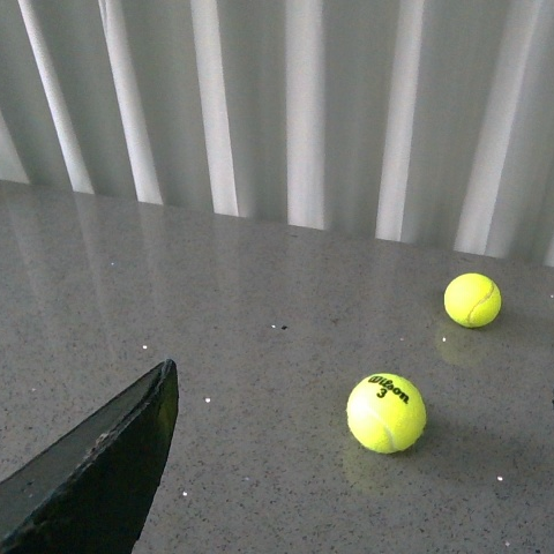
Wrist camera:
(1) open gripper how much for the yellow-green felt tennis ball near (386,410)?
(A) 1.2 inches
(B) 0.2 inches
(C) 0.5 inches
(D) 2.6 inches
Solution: D
